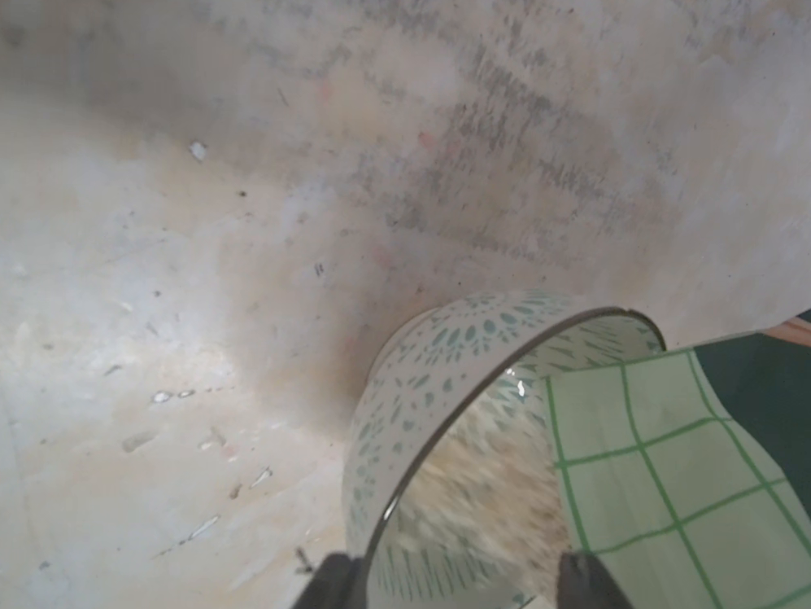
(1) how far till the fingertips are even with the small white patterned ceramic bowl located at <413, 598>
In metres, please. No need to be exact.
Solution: 0.04 m
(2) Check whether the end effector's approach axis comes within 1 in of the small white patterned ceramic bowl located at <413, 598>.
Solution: no
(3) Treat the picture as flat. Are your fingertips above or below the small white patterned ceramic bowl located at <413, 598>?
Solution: above
